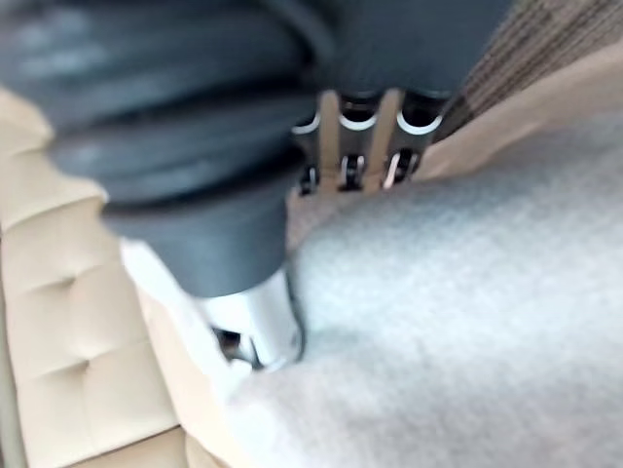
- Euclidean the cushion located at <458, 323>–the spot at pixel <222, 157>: 2.9 inches
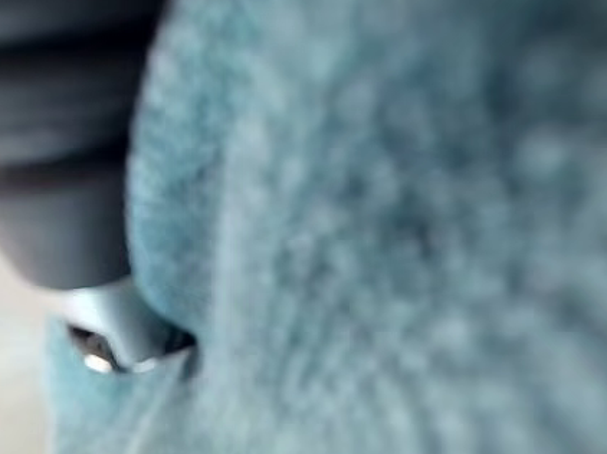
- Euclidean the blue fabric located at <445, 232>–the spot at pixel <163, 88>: 2.3 inches
